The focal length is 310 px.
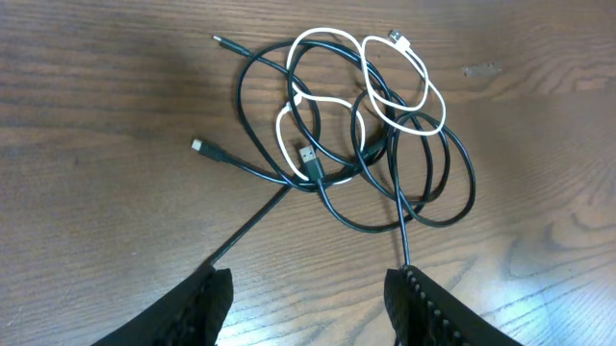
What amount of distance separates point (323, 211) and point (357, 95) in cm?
13.0

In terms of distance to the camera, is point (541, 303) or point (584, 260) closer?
point (541, 303)

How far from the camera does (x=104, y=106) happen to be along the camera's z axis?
23.2 cm

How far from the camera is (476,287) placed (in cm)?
34.8

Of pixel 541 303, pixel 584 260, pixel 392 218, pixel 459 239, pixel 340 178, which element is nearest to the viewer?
pixel 340 178

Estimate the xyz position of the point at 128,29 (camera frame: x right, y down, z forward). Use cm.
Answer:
(-14.7, -11.6, 25.0)

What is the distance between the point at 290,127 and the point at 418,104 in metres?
0.17

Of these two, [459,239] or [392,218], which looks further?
[459,239]

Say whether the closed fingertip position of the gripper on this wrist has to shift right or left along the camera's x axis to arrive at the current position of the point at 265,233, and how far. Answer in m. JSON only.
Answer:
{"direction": "left", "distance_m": 0.037}

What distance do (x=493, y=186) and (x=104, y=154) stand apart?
414 millimetres

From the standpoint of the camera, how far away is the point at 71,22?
0.768 ft

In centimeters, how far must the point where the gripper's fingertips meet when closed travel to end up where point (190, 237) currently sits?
17.2

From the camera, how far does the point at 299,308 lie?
0.26 meters

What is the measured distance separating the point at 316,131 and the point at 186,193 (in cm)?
13.1

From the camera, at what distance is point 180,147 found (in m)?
0.25

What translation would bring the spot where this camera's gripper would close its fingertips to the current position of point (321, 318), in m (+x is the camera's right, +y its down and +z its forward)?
(0.011, 0.092, 0.175)

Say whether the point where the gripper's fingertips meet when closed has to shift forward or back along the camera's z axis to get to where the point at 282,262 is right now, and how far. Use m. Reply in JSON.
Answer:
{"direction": "forward", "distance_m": 0.170}

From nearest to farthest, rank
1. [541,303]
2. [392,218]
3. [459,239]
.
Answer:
[392,218] → [459,239] → [541,303]

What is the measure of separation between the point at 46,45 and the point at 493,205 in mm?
466

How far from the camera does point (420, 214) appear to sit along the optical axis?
33.5 centimetres

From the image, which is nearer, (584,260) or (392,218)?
(392,218)

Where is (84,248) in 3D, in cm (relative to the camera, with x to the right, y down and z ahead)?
(-15.5, 5.1, 21.1)

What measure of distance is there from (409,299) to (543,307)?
424 mm

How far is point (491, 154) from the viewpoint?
0.40 metres

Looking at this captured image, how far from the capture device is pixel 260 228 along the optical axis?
263 millimetres

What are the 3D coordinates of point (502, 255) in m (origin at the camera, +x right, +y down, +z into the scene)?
(0.232, 0.099, 0.374)

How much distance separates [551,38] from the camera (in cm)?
51.9
